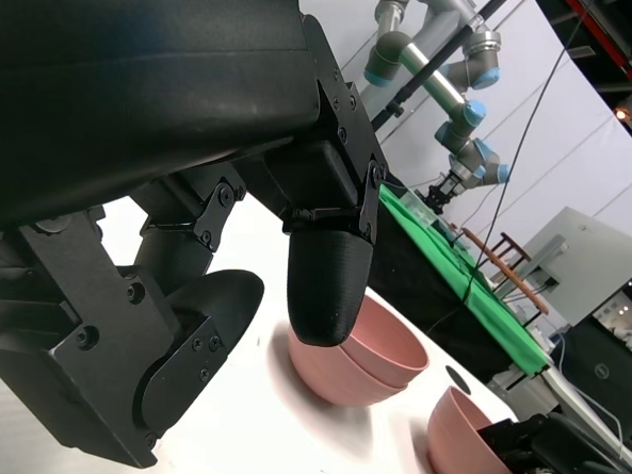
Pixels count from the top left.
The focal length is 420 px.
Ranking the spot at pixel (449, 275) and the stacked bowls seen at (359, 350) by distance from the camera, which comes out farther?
The spot at pixel (449, 275)

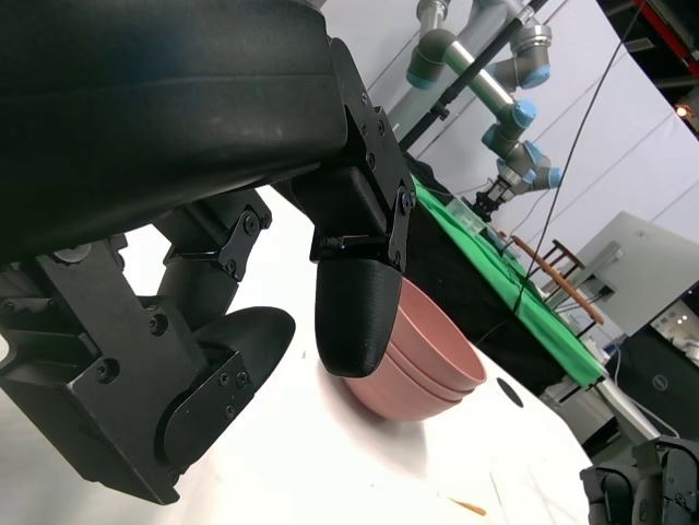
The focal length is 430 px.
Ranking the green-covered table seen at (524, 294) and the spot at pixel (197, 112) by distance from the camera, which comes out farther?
The green-covered table seen at (524, 294)

